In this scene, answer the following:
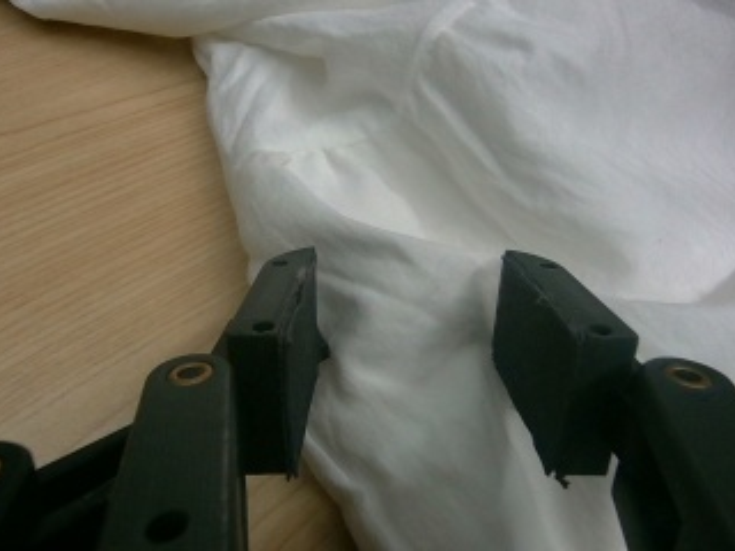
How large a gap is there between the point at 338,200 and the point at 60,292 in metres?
0.074

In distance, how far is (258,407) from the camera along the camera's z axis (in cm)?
7.6

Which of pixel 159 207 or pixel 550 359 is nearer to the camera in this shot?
pixel 550 359

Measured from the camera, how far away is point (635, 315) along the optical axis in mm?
112

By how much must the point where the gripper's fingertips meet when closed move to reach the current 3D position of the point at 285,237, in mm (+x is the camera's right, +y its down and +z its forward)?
(-28, -17, 5)

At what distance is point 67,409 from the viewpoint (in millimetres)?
110

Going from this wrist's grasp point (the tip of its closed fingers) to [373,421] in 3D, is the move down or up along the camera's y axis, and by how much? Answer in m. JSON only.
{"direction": "down", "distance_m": 0.020}

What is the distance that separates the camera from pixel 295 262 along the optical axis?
98mm

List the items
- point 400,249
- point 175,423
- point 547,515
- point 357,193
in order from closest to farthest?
point 175,423 → point 547,515 → point 400,249 → point 357,193

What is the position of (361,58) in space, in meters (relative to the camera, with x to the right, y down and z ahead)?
(-0.002, -0.066, 0.152)

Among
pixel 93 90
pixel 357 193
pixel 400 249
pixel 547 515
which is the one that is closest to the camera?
pixel 547 515

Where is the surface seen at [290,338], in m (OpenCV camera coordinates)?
(-0.012, 0.010, 0.078)

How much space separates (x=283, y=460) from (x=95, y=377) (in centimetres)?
6.2

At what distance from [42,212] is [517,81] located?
0.142m

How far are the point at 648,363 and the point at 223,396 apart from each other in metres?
0.060

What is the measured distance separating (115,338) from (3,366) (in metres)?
0.024

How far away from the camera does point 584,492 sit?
0.287 ft

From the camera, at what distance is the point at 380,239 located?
4.38 inches

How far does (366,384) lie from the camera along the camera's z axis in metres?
0.098

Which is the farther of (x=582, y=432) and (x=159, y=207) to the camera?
(x=159, y=207)

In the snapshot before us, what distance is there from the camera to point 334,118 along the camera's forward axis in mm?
153

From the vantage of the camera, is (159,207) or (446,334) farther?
(159,207)

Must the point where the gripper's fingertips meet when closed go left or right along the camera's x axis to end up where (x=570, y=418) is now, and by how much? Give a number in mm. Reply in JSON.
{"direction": "right", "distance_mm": 22}

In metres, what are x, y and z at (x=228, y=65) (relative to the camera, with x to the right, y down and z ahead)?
(-0.047, -0.071, 0.167)

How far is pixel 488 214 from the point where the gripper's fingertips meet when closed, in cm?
4.0

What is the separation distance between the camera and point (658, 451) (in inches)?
2.42
